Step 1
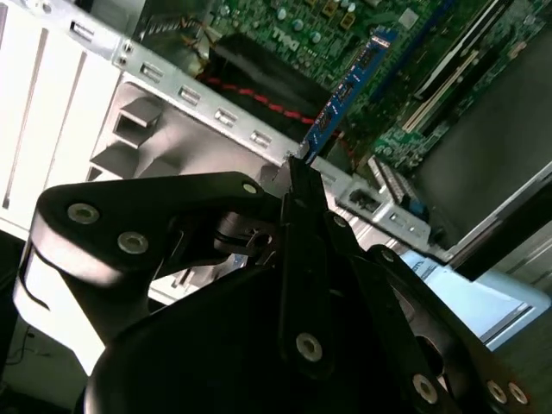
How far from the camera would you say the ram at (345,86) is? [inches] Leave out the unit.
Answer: 6.3
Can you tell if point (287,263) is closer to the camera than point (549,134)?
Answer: yes
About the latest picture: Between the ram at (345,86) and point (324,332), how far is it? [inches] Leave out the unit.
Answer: 4.9
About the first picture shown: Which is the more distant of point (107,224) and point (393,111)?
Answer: point (393,111)
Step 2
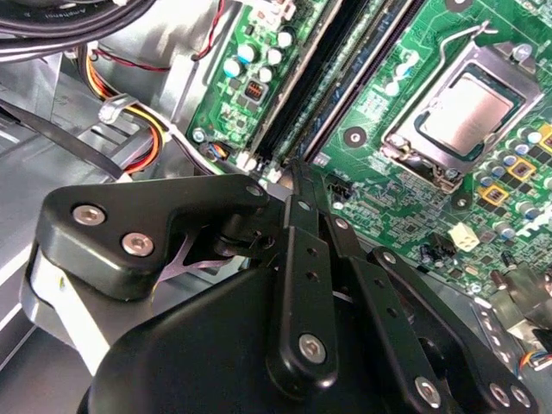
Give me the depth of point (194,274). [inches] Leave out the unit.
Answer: 10.6
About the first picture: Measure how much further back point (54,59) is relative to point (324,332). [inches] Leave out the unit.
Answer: 10.5
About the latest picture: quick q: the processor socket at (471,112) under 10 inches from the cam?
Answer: yes
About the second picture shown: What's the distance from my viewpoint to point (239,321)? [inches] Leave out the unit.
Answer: 2.8
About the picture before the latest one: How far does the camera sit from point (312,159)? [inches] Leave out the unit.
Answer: 6.6
